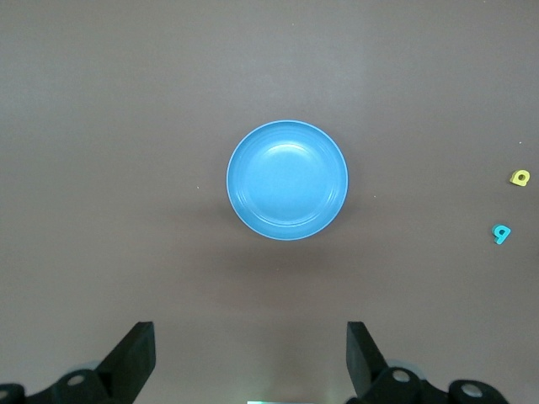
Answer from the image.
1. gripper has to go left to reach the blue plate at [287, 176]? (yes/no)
no
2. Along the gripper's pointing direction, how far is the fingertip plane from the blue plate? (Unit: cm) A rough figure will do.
39 cm
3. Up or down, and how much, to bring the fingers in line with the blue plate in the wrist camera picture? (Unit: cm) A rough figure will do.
up by 8 cm
